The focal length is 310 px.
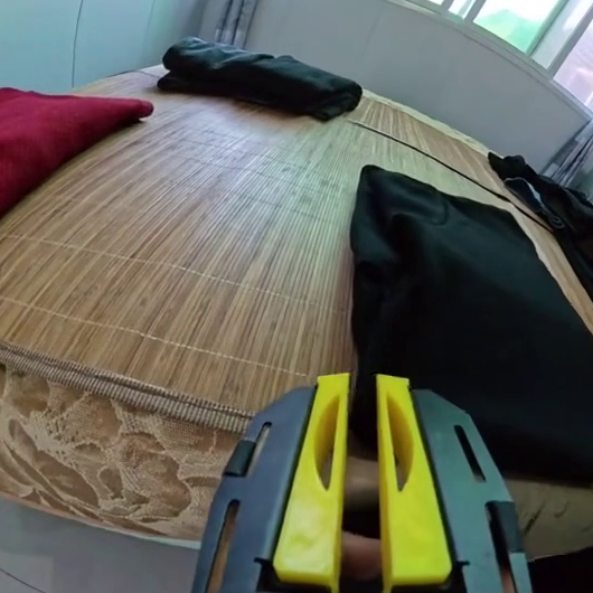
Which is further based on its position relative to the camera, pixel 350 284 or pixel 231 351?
pixel 350 284

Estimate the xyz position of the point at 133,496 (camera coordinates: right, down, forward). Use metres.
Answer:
(-0.119, 0.124, 0.173)

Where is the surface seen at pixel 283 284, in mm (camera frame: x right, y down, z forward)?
(-11, -10, 275)

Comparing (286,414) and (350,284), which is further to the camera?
(350,284)

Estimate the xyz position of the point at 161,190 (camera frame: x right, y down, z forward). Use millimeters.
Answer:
(-154, -125, 349)

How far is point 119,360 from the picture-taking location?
190 millimetres

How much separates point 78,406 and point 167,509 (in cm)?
8.9

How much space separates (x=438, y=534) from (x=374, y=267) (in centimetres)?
21.5

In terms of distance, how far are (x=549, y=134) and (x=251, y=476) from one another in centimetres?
291.1

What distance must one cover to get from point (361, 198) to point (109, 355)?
31.6cm

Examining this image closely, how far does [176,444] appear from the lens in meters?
0.175

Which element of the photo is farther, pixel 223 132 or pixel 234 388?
pixel 223 132

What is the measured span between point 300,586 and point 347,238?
1.099 feet

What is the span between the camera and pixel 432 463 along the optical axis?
0.071m

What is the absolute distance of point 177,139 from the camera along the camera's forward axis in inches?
18.46

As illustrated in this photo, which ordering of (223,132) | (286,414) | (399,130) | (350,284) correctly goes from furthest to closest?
1. (399,130)
2. (223,132)
3. (350,284)
4. (286,414)

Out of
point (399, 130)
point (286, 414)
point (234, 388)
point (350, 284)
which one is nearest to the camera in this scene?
point (286, 414)

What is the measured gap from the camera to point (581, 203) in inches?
29.31

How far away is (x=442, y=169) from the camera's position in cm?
71.6

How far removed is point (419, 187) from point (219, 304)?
0.307 meters

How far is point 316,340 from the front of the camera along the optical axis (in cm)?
23.6

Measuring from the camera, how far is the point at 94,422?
17.4 centimetres

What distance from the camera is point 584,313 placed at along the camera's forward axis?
44.7 cm
